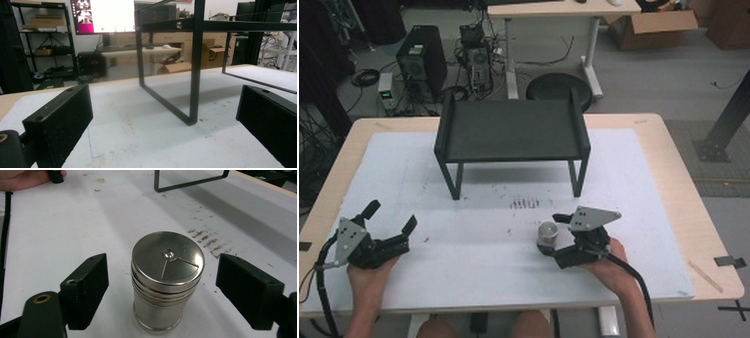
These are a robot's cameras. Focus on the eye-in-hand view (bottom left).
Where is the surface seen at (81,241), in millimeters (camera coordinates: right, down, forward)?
(-91, -16, 204)

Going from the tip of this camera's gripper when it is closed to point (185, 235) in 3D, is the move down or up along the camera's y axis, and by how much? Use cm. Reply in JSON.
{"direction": "up", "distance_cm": 3.3}

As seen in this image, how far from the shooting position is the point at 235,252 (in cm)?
19.9

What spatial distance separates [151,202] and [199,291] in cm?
19.1

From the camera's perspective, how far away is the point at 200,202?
0.290m

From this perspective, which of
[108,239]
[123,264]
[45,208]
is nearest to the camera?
[123,264]

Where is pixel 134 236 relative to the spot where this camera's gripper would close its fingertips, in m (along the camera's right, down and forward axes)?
(-0.028, -0.030, 0.102)

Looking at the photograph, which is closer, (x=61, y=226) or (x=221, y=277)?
(x=221, y=277)

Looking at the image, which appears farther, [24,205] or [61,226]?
[24,205]

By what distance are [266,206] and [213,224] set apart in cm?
13.7

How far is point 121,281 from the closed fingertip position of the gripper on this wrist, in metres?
0.068

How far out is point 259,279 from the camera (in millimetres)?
69

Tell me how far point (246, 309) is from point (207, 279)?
9.3cm

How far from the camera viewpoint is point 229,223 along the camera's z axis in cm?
24.4

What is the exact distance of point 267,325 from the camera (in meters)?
0.071

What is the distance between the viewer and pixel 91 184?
329 millimetres

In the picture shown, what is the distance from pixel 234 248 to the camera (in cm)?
20.4

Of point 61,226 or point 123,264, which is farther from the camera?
point 61,226

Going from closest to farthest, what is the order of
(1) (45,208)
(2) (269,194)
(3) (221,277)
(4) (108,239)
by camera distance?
(3) (221,277) < (4) (108,239) < (1) (45,208) < (2) (269,194)

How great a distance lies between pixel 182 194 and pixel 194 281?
0.903 feet

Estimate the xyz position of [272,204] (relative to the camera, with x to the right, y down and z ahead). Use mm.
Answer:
(241, -95, 293)

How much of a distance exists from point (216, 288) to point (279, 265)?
95 mm

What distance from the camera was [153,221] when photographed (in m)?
0.241

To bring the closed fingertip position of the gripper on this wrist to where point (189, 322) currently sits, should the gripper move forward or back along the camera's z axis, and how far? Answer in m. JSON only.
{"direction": "forward", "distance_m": 0.024}

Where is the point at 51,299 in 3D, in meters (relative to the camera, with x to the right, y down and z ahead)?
(-0.039, 0.018, 0.060)

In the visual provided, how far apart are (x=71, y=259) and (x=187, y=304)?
142 mm

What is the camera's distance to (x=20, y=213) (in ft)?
0.811
